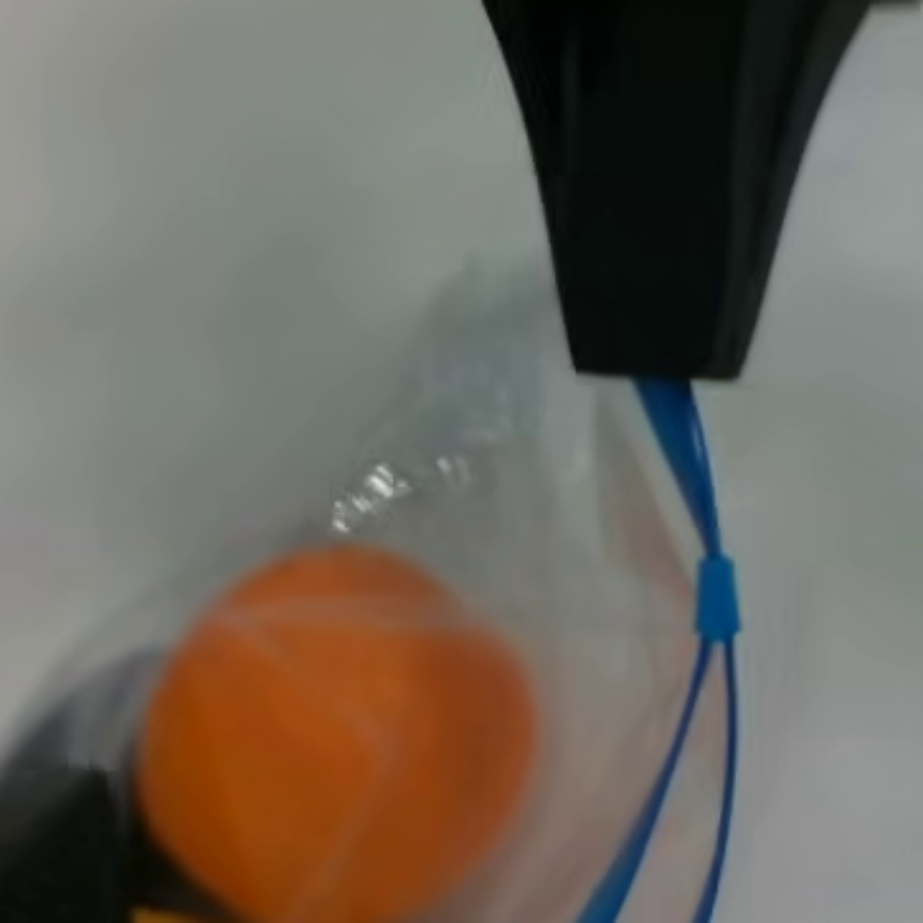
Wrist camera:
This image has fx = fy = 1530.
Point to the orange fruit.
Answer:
(x=335, y=744)
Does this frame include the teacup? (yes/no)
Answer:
No
